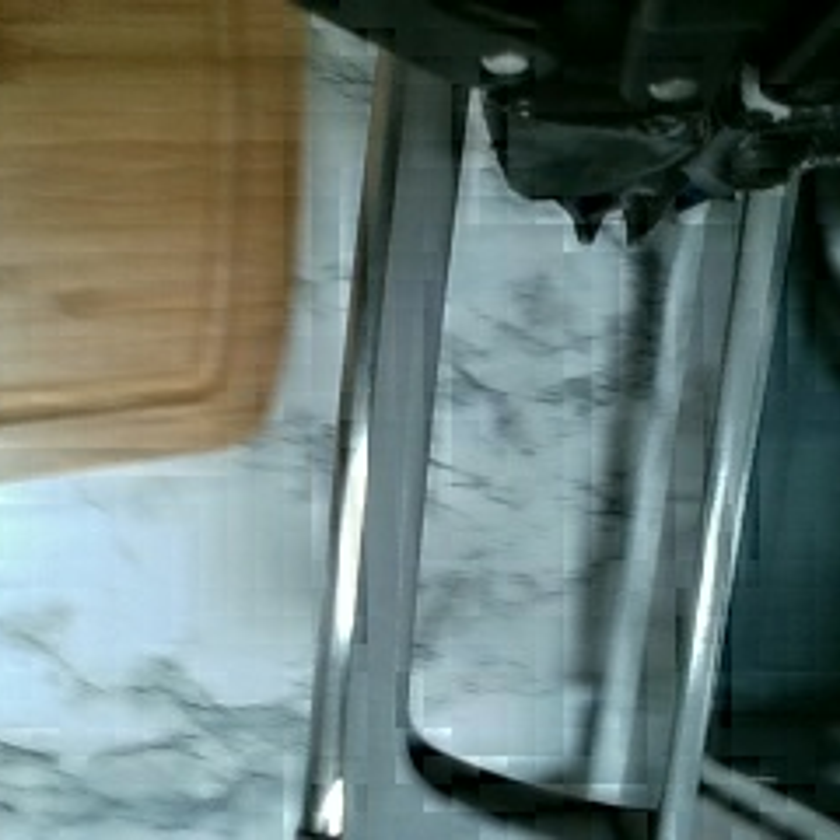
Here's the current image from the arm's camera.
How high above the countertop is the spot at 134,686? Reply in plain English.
Its height is 0.000 m.
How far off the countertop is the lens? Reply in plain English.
The camera is at 0.308 m.
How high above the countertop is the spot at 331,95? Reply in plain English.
It's 0.000 m up.
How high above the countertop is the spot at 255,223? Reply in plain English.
It's 0.019 m up.
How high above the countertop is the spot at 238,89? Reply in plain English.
It's 0.020 m up.
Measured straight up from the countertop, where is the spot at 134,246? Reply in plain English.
It's 0.020 m up.
